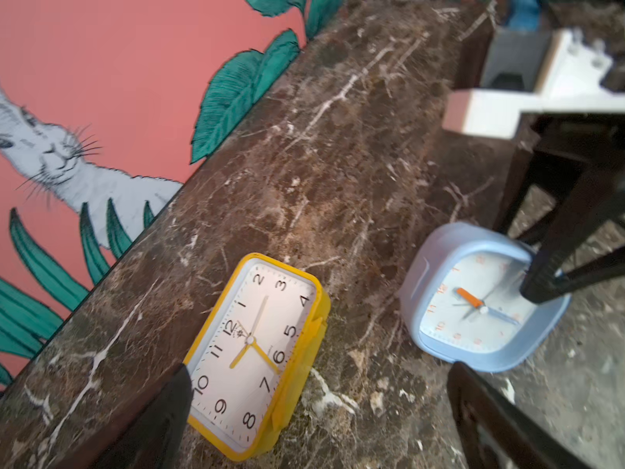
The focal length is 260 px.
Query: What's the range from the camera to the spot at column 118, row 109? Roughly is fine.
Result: About 35 cm.
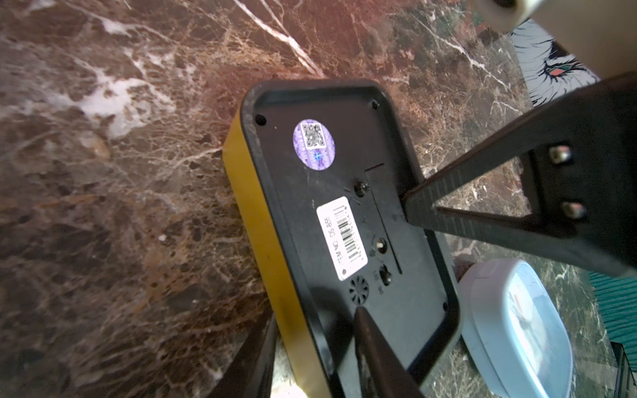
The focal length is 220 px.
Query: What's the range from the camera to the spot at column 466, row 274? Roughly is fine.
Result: About 22 cm.
